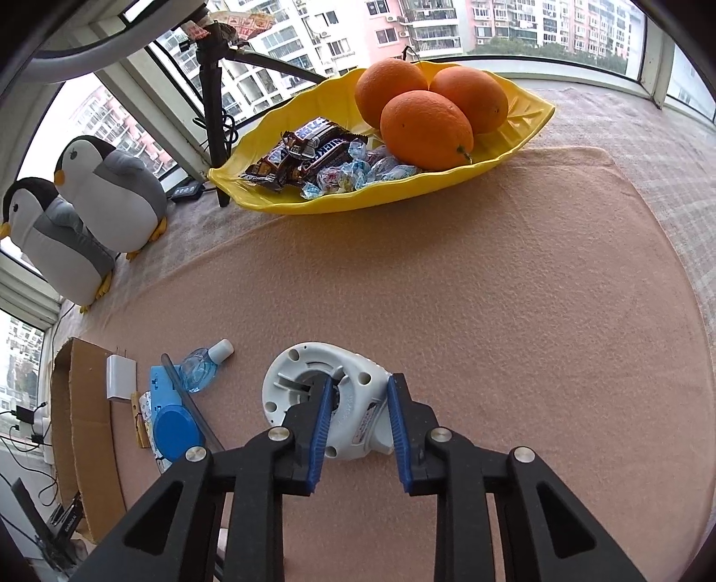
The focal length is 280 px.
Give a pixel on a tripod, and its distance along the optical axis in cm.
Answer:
(215,103), 18.3 cm

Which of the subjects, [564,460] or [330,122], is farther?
[330,122]

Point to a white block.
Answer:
(121, 378)

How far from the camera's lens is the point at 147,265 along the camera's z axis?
0.960 feet

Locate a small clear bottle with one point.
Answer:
(204, 365)

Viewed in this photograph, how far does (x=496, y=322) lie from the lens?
0.501ft

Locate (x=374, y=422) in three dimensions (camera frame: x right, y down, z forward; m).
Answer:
(0.006, 0.048, 0.112)

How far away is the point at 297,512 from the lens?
0.142m

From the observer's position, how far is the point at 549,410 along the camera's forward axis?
0.125 meters

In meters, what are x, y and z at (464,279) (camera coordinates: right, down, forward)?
(0.068, -0.020, 0.168)

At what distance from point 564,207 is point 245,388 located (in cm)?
28.2

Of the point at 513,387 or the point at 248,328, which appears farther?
the point at 248,328

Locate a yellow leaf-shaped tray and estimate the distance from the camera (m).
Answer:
[515,148], 0.155 m

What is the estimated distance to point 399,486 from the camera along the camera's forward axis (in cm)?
13.4

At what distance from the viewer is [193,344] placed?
0.213 meters

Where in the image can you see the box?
(76, 425)

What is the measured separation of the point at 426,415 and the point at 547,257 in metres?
0.145

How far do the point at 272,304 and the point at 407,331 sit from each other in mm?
103

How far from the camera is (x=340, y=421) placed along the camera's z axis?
0.107 metres

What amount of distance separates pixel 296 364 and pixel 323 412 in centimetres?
4.1

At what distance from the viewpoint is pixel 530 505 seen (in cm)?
4.3
